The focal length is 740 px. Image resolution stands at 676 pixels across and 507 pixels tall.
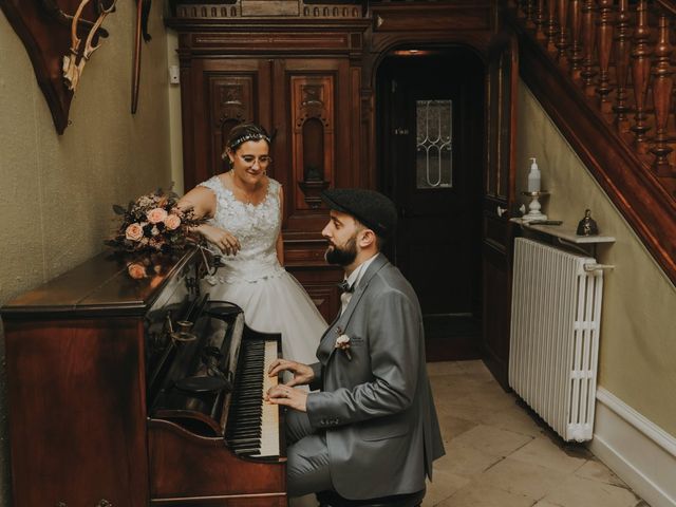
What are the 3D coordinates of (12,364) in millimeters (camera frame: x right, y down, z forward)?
(-789, 270, 1798)

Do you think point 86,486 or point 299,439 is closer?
point 86,486

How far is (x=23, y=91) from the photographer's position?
221cm

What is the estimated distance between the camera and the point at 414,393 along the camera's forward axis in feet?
7.28

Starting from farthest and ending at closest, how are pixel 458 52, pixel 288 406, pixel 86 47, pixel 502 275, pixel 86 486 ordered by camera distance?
pixel 458 52
pixel 502 275
pixel 86 47
pixel 288 406
pixel 86 486

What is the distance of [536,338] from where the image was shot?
4.50 meters

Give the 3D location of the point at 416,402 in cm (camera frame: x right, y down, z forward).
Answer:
(24, 46, 231)

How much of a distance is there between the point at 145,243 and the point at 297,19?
302 cm

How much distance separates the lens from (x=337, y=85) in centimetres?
528

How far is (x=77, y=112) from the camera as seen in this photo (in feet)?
9.07

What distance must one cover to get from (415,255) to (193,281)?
4267 mm

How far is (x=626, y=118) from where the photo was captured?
368 centimetres

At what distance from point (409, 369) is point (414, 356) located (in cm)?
4

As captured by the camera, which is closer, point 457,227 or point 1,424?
point 1,424

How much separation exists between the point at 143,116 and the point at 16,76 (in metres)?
1.99

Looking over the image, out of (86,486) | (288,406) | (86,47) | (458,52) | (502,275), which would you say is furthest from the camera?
(458,52)

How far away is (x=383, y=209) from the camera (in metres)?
2.30

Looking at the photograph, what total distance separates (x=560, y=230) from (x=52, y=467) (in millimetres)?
3099

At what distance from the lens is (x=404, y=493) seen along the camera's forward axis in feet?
7.36

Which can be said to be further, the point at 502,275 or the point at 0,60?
the point at 502,275

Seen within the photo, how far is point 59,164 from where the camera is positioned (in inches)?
99.6

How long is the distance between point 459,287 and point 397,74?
2089mm

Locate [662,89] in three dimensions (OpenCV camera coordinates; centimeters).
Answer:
(143, -72, 327)
